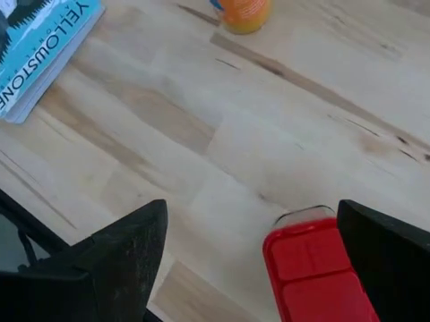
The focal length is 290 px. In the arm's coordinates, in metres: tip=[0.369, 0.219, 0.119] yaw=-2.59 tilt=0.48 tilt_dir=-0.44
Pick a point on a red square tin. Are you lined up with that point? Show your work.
Red square tin: at (315, 269)
Going straight down, the gripper lands at: (285, 192)
Offset right in the image: about 0.021 m
Offset up in the image: about -0.034 m
Image right, in the arm's axes = (cos(yaw), sin(yaw)) = (cos(-2.59), sin(-2.59)) = (-0.852, -0.524)
Image up, in the arm's axes = (-sin(yaw), cos(yaw)) = (0.524, -0.852)
Move = offset right * image right + offset up * image up = 0.021 * (-0.852, -0.524) + (-0.034) * (0.524, -0.852) = (-0.036, 0.018) m
Target = tip + move = (0.369, 0.219) + (-0.036, 0.018) = (0.333, 0.237) m
Length of the move = sqrt((-0.036)^2 + 0.018^2) = 0.040 m
Lined up (within 0.02 m)? 0.040 >= 0.02, so no
